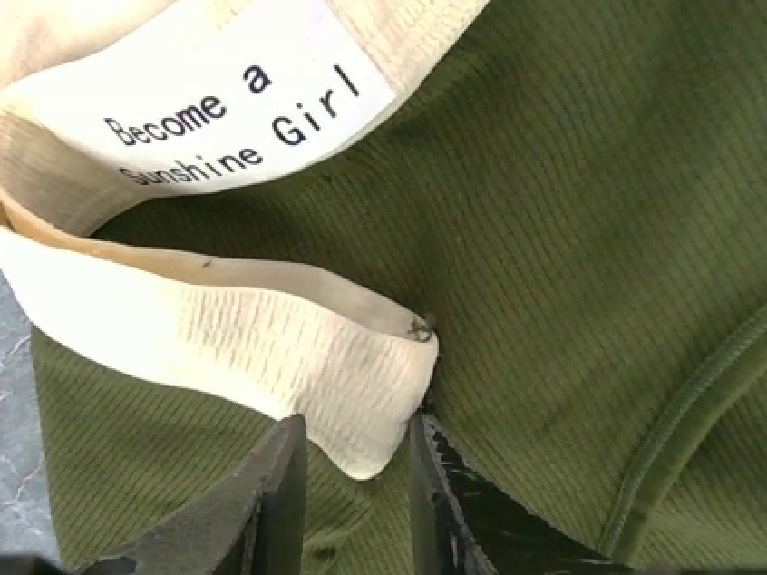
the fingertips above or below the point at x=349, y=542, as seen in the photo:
above
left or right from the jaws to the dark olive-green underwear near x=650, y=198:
right
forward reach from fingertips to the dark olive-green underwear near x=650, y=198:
2.1 centimeters
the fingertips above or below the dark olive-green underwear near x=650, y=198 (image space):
below
